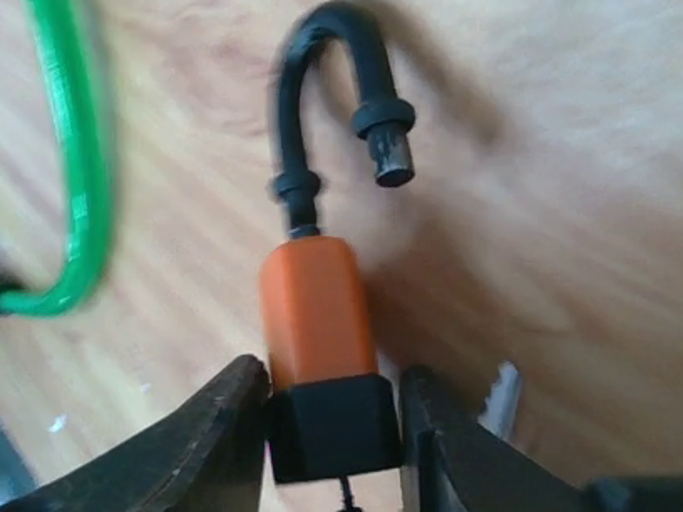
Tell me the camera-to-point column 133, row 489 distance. 3.2 inches
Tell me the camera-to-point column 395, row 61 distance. 5.0 inches
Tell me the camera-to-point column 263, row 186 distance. 6.8 inches
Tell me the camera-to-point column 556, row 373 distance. 4.8 inches
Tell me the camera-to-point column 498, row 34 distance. 4.3 inches
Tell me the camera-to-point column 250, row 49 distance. 6.3 inches
